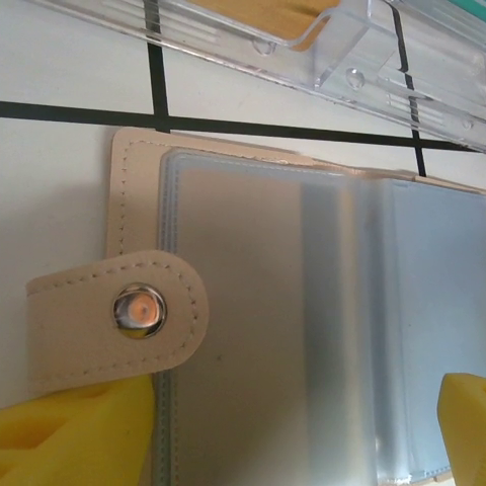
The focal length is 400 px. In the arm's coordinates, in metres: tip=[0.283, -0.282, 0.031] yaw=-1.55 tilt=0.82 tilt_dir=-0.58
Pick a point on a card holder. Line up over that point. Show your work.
Card holder: pixel (271, 333)
Going straight down, the gripper lands at: (265, 382)
Offset right in the image ≈ 0.002 m
Offset up in the image ≈ 0.012 m
Image right, in the arm's axes = (cos(yaw), sin(yaw)) = (cos(-1.55), sin(-1.55)) = (0.021, -1.000)
Image up, in the arm's axes = (-sin(yaw), cos(yaw)) = (1.000, 0.021)
Move = offset right × image right + offset up × image up = 0.002 × (0.021, -1.000) + 0.012 × (1.000, 0.021) = (0.012, -0.002) m
Target = tip + move = (0.283, -0.282) + (0.012, -0.002) = (0.295, -0.284) m
Distance to move = √(0.012² + (-0.002)²) = 0.012 m
Lined up before moving (within 0.02 m)? 0.012 < 0.02, so yes
